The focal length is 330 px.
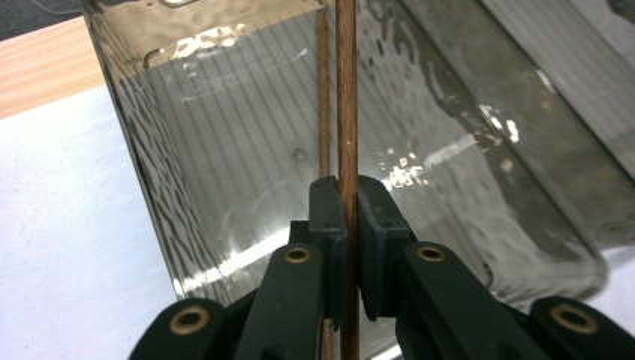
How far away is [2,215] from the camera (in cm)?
20.3

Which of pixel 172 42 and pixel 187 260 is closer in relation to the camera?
pixel 187 260

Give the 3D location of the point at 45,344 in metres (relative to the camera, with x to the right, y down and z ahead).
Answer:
(-0.151, 0.091, 0.180)

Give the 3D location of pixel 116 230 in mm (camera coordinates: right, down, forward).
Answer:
(-126, 31, 201)

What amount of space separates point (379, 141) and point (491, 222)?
86 millimetres

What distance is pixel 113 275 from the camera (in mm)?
193

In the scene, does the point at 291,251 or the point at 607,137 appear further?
the point at 607,137

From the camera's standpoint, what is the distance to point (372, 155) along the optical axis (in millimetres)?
221

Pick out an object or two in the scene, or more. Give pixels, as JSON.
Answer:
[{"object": "brown wooden chopstick", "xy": [345, 90]}]

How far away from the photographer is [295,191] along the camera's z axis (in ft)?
0.693

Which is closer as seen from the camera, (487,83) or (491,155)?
(491,155)

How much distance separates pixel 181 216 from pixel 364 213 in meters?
0.116

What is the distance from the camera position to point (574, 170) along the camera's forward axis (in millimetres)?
159

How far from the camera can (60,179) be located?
0.694ft

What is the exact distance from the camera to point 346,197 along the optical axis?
9.5 cm

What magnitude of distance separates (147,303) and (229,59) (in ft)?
0.576

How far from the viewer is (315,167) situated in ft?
0.711

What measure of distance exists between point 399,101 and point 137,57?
0.196m
